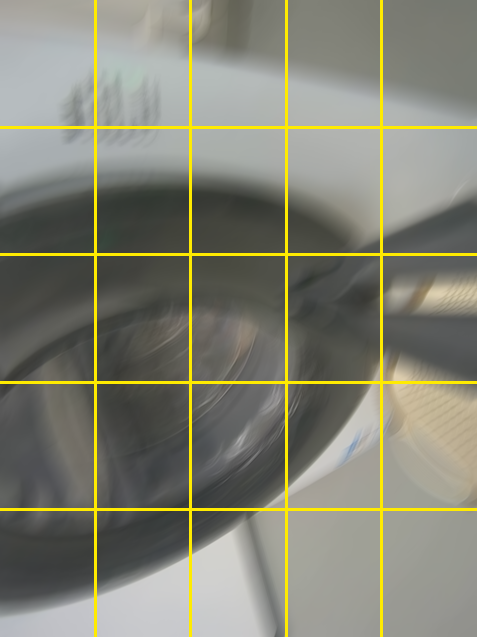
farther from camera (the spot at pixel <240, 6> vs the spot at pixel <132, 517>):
spot at pixel <240, 6>
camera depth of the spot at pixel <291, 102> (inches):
8.1
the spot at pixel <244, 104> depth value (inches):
7.6
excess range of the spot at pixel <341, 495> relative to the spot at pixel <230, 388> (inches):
15.5
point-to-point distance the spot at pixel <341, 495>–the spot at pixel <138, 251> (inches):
34.8
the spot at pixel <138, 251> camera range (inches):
6.4
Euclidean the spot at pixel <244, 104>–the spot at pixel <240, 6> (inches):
33.9
